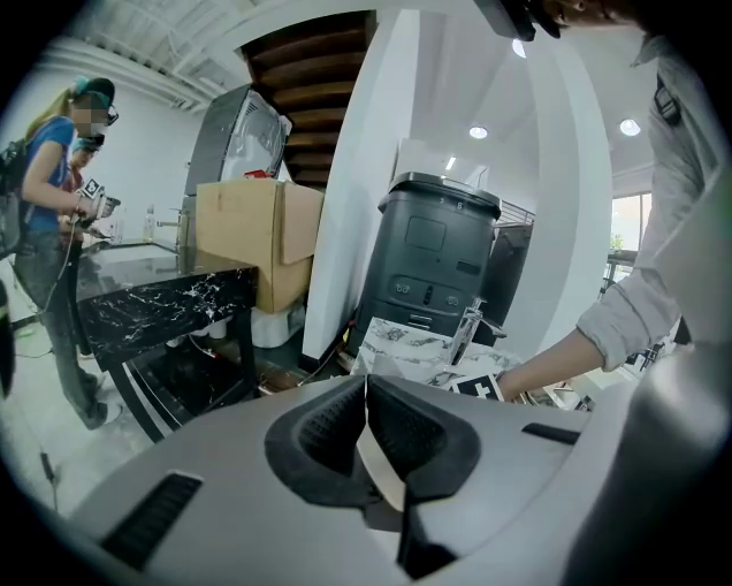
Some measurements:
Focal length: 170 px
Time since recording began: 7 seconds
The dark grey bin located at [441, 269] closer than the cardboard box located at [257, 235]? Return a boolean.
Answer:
False
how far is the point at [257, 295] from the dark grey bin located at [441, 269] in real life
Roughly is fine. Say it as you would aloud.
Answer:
Seventy-seven centimetres.
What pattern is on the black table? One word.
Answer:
Marbled
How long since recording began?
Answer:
It has been 7 seconds since recording began.
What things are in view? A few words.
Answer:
Bin, cardboard box, table, people, gripper
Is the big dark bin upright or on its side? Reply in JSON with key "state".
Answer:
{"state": "upright"}
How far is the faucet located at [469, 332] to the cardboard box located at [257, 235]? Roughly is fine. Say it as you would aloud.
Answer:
Sixty-eight centimetres.
